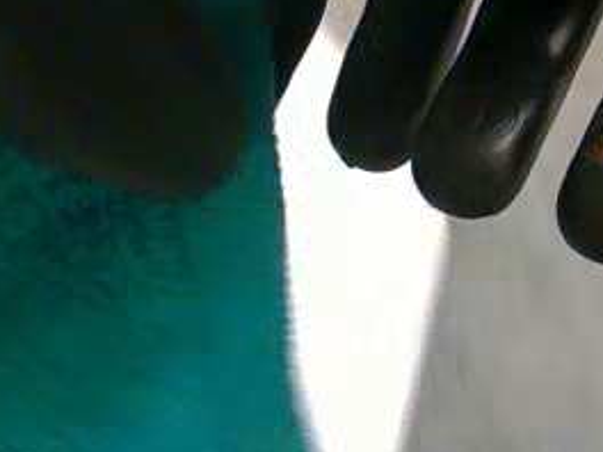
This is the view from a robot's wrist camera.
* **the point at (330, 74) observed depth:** 580 mm
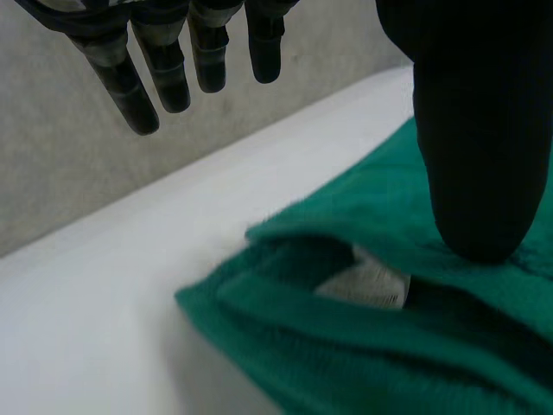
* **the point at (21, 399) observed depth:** 229 mm
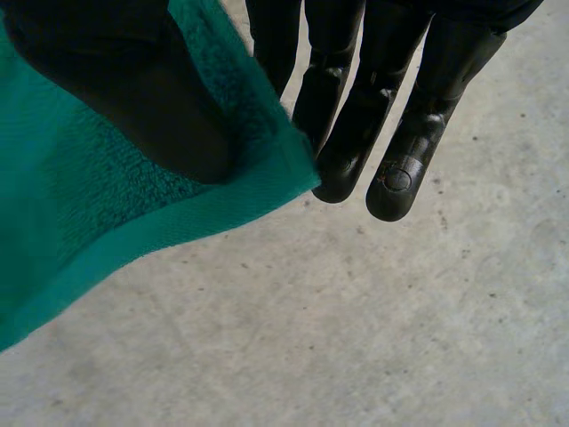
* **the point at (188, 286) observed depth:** 560 mm
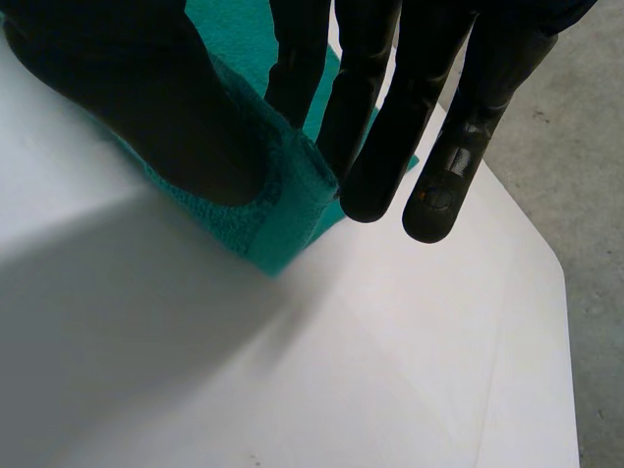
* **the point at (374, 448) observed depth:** 201 mm
